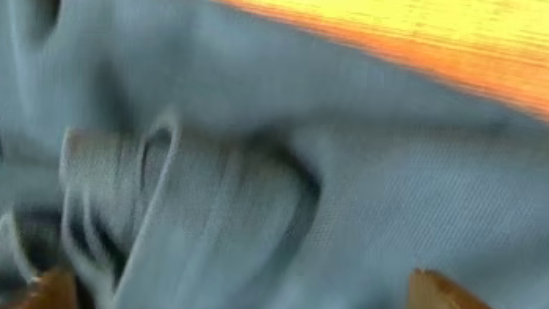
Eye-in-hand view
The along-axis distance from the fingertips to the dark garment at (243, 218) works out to 0.066 m.
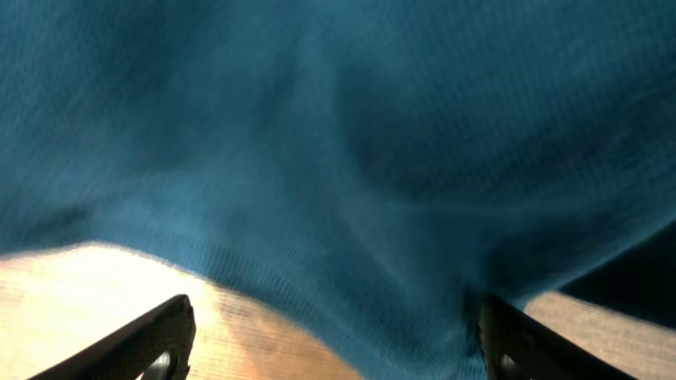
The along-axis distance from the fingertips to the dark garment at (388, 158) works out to 0.026 m.
